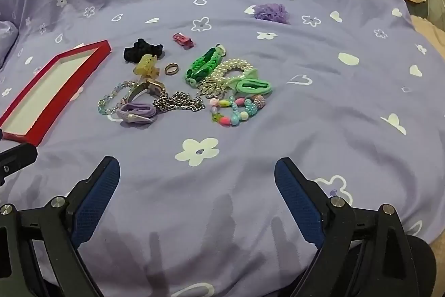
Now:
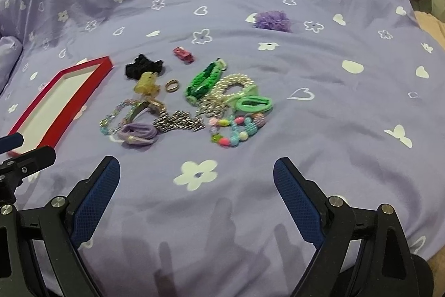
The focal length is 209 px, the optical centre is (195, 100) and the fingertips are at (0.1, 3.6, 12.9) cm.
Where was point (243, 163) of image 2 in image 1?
[244, 141]
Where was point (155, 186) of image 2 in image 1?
[155, 163]
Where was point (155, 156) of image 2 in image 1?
[154, 135]
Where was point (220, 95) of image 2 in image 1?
[220, 78]
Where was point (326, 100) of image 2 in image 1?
[323, 86]
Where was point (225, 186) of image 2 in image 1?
[226, 163]
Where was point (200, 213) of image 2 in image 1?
[201, 189]
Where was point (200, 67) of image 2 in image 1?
[200, 52]
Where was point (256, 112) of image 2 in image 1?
[256, 94]
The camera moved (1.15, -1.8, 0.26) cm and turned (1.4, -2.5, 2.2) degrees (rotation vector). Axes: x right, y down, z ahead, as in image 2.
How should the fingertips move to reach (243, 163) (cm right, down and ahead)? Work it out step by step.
Match in image 1: (244, 141)
Lens distortion: too large to triangulate
Depth by eye ~ 18.6 cm
Right of the camera ~ 4.5 cm
Down from the camera ~ 5.9 cm
Offset = (right, down, depth) - fingertips = (4.5, 5.9, 18.6) - (0.1, 3.6, 12.9) = (4.4, 2.3, 5.7) cm
Would the fingertips close on that exact spot? no
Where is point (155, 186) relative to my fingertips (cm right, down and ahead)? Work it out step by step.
Match in image 1: (155, 163)
Lens distortion: too large to triangulate
Depth by eye ~ 18.9 cm
Right of the camera ~ -3.9 cm
Down from the camera ~ 8.4 cm
Offset = (right, down, depth) - fingertips = (-3.9, 8.4, 18.9) - (0.1, 3.6, 12.9) = (-4.0, 4.8, 6.0) cm
Would the fingertips close on that exact spot? no
